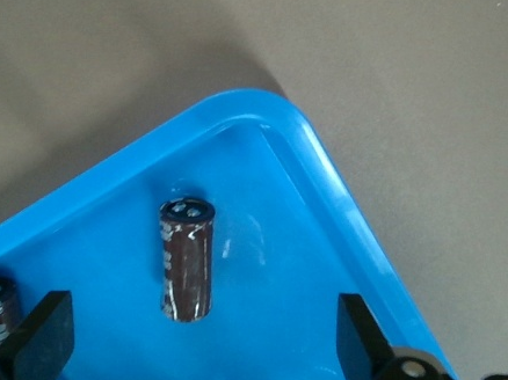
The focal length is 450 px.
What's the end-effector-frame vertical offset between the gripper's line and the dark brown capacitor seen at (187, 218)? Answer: 22 mm up.
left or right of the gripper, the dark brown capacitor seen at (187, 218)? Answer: left
